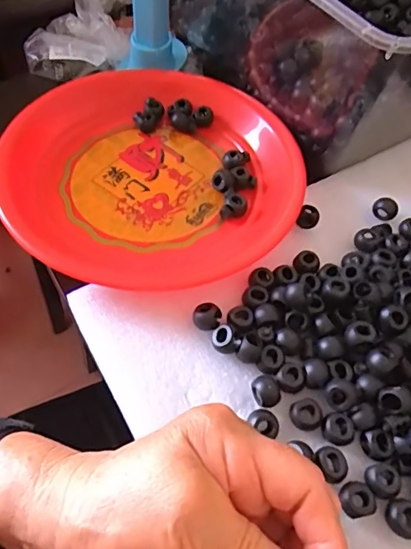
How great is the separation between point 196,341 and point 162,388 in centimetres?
3.6

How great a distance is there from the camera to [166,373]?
0.301 meters

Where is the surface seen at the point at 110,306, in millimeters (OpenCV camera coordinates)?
(-63, 20, 315)

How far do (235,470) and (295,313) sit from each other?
0.409 ft

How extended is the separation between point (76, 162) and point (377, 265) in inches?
9.49

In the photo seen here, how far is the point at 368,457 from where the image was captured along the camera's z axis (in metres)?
0.287

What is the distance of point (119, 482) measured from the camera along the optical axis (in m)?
0.212

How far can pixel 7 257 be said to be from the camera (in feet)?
3.774

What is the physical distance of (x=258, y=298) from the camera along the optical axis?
322mm

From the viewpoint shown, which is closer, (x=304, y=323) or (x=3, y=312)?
(x=304, y=323)

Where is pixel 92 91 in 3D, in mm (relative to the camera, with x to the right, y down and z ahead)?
(-100, -162, 407)

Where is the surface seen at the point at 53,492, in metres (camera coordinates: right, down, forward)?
(-0.068, 0.096, 0.221)

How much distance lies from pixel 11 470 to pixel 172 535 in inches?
3.41

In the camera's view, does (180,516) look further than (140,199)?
No

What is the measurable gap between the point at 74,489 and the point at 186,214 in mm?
204

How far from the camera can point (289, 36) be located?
406mm

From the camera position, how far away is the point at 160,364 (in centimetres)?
30.3

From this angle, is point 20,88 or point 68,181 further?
point 20,88

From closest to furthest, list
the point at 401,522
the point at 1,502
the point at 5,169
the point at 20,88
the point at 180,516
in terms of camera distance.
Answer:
1. the point at 180,516
2. the point at 1,502
3. the point at 401,522
4. the point at 5,169
5. the point at 20,88

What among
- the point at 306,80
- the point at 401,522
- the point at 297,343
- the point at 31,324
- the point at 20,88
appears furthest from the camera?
the point at 31,324

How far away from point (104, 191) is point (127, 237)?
1.90 inches

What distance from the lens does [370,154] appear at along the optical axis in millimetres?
420

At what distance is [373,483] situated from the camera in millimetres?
280
